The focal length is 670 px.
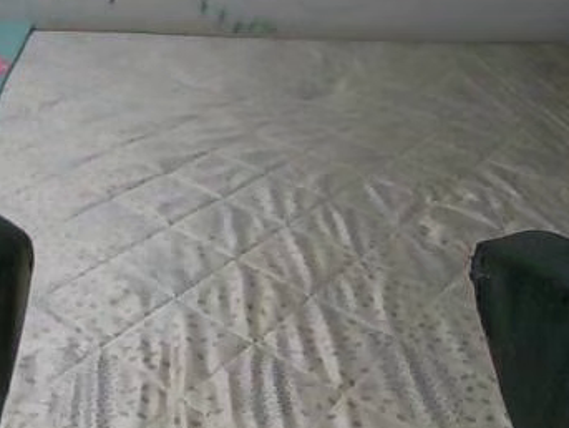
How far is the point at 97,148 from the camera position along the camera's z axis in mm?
919

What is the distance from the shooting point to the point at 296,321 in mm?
664

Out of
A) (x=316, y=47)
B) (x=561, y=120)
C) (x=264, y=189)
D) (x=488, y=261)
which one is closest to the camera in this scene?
(x=488, y=261)

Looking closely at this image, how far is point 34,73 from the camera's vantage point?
1.112 m

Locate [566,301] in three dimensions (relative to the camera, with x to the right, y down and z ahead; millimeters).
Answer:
(33, 11, 86)

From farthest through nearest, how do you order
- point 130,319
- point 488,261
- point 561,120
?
point 561,120
point 130,319
point 488,261

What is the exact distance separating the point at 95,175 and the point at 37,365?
0.344 metres

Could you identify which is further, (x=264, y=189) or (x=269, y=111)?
(x=269, y=111)

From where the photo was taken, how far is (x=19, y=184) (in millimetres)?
815

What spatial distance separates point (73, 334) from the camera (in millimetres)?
606

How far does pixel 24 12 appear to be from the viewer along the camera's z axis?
130.4 cm

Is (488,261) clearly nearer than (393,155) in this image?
Yes

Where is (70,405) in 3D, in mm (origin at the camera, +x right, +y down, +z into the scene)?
(-175, 157, 535)

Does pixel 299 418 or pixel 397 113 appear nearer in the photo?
pixel 299 418

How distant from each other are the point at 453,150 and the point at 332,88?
26.3 cm

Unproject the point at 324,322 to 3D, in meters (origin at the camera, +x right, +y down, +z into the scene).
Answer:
(0.037, 0.106, 0.668)

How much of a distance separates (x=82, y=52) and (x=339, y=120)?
50.1 centimetres

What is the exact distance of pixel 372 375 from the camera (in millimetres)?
615

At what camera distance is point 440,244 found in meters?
0.821

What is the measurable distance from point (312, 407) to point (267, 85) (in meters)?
0.731

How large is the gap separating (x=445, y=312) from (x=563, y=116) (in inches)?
25.57

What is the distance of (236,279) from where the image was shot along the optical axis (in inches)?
27.78

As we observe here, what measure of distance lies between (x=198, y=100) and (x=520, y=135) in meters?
0.515
